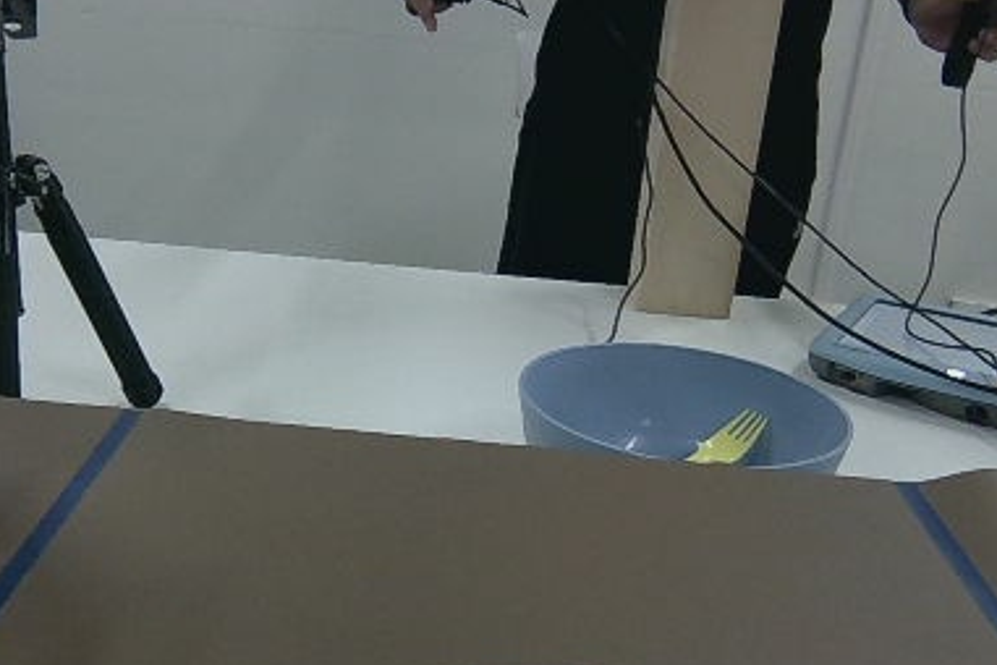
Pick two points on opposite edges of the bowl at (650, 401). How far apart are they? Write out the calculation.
Physical size: about 19.6 cm
Edge pixels: (518, 387), (849, 419)
Apparent size = sqrt((849 - 518)^2 + (419 - 387)^2) = 333 px
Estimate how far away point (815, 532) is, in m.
0.560
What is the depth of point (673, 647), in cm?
46.3
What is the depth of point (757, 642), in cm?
47.2
